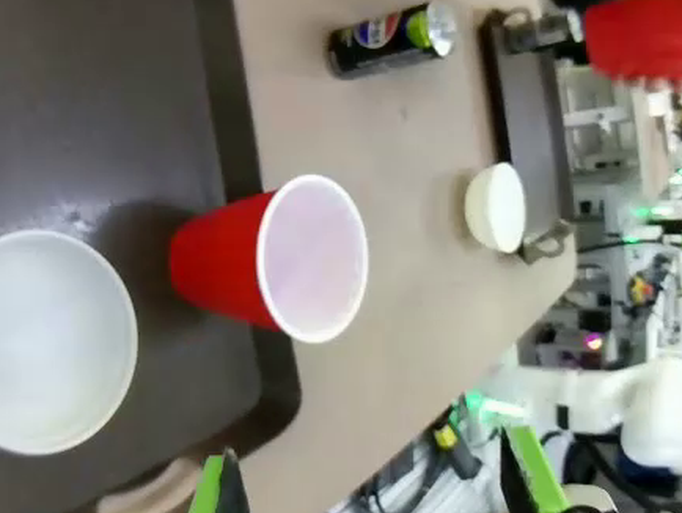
Prompt: which of the point at <673, 273> and the point at <491, 156> does the camera see from farther away
(a) the point at <491, 156>
(b) the point at <673, 273>
Response: b

Prompt: Measure the straight-line distance from the point at <85, 148> to the point at <183, 219>.
(a) 8.7 cm
(b) 15.0 cm
(c) 5.1 cm
Response: a

Prompt: which of the point at <509, 120> and the point at <85, 148> does the camera see from farther away
(a) the point at <85, 148>
(b) the point at <509, 120>
Response: b

Prompt: Depth to the point at <663, 178>, please.
(a) 244.7 cm
(b) 113.5 cm
Response: a

